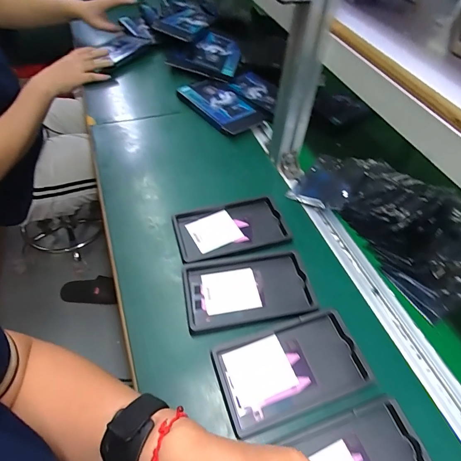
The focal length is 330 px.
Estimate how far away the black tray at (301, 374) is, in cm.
36.3
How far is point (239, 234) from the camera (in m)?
0.467
